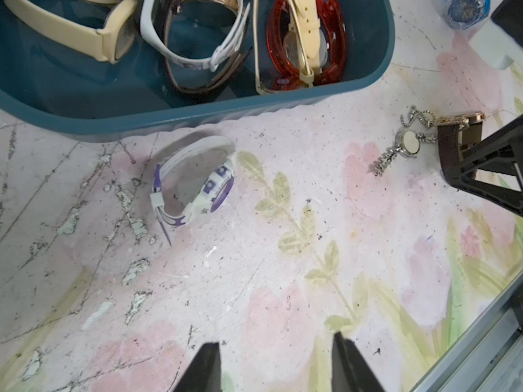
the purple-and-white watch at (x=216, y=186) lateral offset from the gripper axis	Left 0.04 m.
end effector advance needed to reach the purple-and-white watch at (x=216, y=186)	0.11 m.
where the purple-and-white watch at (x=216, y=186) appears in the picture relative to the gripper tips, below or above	Above.
